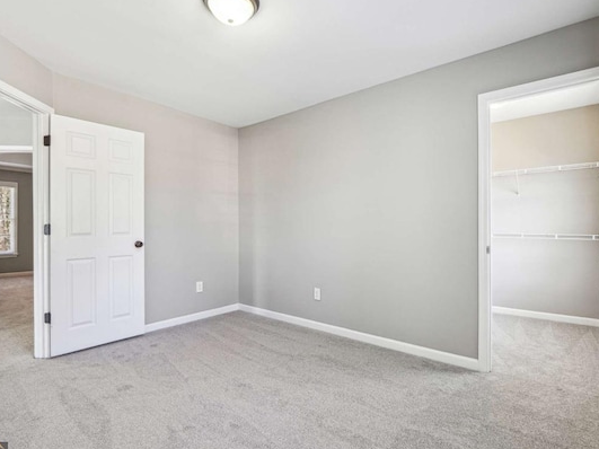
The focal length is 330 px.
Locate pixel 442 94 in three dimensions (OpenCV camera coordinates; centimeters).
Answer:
(121, -111, 283)

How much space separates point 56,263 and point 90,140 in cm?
116

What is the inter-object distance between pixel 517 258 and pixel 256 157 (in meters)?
3.64

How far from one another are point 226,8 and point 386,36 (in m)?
1.16

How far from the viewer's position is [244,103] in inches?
145

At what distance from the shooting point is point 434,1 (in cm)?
204

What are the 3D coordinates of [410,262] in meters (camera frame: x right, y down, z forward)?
(1.00, 0.34, 3.01)

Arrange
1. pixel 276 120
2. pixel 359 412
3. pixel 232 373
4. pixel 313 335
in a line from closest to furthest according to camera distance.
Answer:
pixel 359 412 → pixel 232 373 → pixel 313 335 → pixel 276 120

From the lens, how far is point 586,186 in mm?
3917

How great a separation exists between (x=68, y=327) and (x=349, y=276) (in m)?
2.65

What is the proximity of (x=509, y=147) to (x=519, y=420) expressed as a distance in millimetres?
3625

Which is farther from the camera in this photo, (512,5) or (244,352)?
(244,352)

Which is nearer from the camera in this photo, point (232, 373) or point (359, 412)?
point (359, 412)

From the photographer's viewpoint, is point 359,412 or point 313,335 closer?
point 359,412

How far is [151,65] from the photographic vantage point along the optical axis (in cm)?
283

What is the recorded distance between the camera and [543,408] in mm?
2069

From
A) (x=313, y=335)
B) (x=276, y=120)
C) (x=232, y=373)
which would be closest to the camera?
(x=232, y=373)

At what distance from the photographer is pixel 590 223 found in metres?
3.87

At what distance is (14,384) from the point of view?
2.37 meters

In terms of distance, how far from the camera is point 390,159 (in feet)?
10.3

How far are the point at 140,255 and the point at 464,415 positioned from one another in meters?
3.12

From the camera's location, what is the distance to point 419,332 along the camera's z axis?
2948mm

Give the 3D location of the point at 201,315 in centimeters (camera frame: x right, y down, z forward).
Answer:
(-122, 113, 410)
